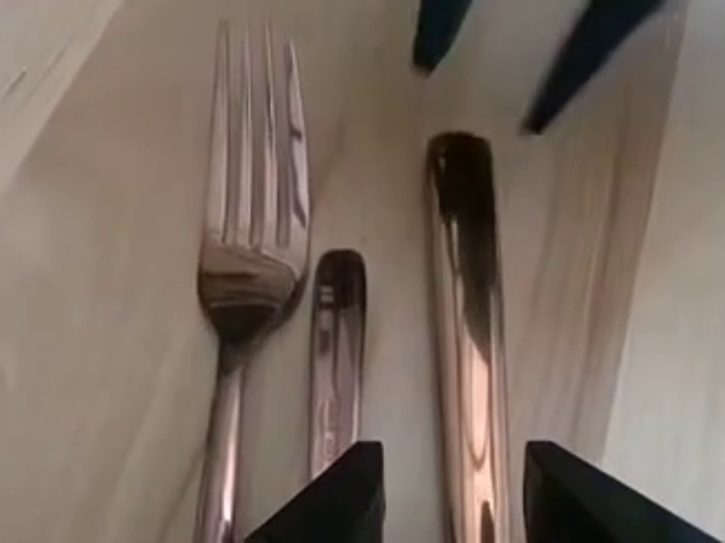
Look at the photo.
When swapping the fork located at (249, 185) and the long copper handle located at (457, 320), which object travels toward the left of the frame: the long copper handle located at (457, 320) or the fork located at (249, 185)?
the long copper handle
If the frame were rotated by two half-turns, where would the long copper handle located at (457, 320) sit relative to the fork located at (249, 185), right or left?
right
